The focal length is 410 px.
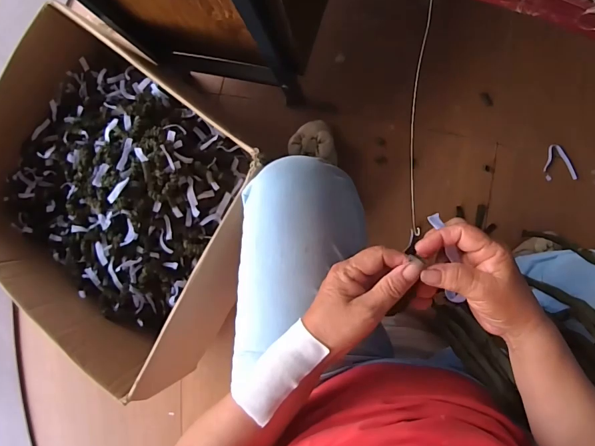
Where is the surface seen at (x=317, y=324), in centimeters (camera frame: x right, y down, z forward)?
(1.5, 8.2, 32.9)

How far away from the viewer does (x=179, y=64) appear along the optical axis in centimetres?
77.7

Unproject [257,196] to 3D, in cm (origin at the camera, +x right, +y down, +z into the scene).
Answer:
(-4.1, -2.6, 41.5)

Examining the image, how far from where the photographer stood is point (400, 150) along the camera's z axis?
79.1 centimetres

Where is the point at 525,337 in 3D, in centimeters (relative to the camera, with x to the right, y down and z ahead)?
(18.9, 10.3, 30.4)

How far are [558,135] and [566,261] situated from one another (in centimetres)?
43.8

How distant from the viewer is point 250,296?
427 millimetres

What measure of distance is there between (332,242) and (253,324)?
0.12 metres

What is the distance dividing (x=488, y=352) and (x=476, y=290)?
0.557ft

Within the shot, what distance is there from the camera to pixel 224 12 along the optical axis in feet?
1.63

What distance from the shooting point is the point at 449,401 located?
1.083ft

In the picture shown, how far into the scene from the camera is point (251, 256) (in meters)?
0.42

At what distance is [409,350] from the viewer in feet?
1.85

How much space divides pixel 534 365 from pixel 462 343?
0.15m

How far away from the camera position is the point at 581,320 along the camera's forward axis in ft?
1.18

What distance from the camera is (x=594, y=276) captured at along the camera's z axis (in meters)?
0.38
